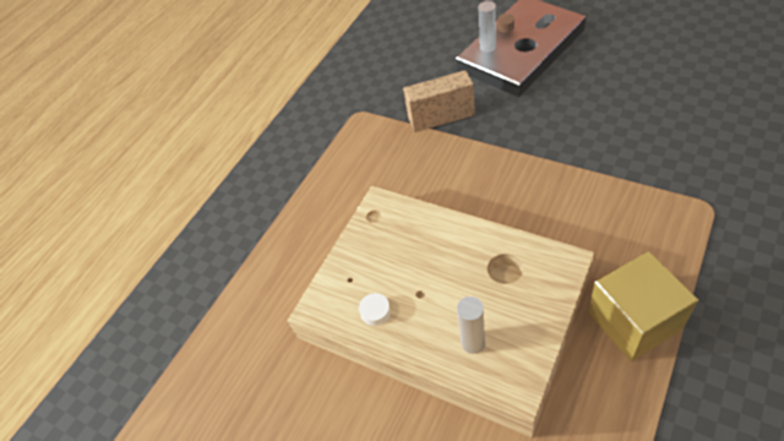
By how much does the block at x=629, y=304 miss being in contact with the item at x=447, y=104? ~18.8 cm
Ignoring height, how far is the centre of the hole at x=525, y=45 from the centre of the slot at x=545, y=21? ~3.6 cm
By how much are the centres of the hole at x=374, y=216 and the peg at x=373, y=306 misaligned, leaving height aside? ~7.4 cm
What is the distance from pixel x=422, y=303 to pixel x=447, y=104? ~17.9 cm
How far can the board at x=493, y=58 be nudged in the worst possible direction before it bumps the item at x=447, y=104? ~2.8 cm
